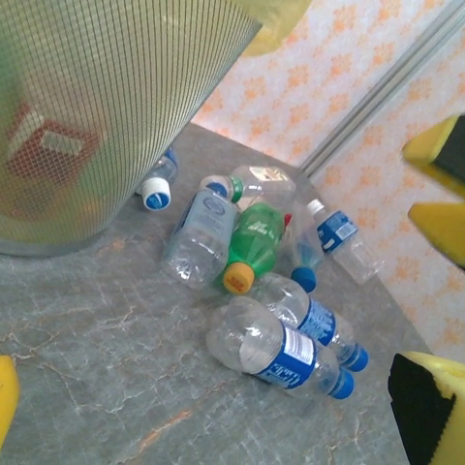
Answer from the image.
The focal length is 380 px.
Suppose the blue cap at pixel column 307, row 275 and a cup placed at the exact middle of the image trade positions. Which way does the cup travel, right or left?
=> Right.
After a horizontal flip of this photo, the gripper would be on which side of the green bottle at pixel column 255, row 241: right or left?
=> Right.
Poking the blue cap at pixel column 307, row 275 so it moves away from the image's vertical centre line: left or right side?
=> Left.
